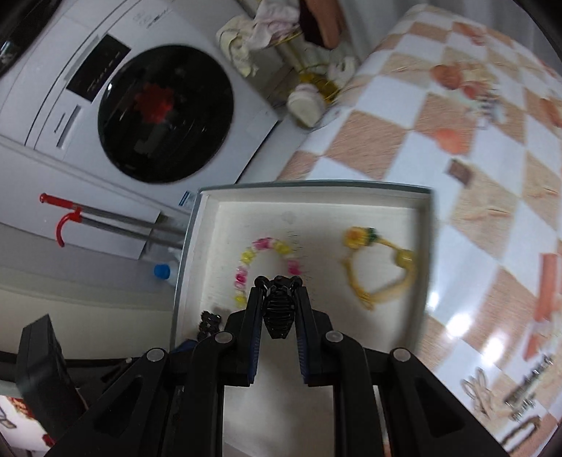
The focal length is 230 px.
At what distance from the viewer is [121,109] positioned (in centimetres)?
46.2

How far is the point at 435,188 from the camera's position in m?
0.15

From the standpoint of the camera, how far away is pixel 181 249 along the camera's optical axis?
27.60 inches

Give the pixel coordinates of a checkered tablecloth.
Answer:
[483, 179]

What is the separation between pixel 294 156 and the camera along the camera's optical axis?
22.6cm

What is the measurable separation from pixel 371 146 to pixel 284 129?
891mm

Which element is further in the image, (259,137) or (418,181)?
(259,137)

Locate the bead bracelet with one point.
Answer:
(246,270)

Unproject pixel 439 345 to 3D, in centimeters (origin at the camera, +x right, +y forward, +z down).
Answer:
(12.0, 12.0, 8.6)

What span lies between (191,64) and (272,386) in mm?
815

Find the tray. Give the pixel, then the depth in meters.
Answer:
[425, 267], 0.130 meters

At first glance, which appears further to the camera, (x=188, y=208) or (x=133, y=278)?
(x=188, y=208)

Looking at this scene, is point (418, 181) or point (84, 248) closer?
point (418, 181)

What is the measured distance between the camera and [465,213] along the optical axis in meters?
0.13

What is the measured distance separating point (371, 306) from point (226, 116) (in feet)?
2.68

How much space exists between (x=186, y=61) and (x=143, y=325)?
2.806 feet

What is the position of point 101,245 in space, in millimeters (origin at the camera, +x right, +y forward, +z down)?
(-657, 628, 56)

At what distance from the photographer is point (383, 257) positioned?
15.4cm

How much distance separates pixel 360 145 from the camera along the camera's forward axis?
0.19 meters

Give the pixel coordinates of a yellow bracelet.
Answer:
[381, 270]

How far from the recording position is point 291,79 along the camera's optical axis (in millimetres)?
1060
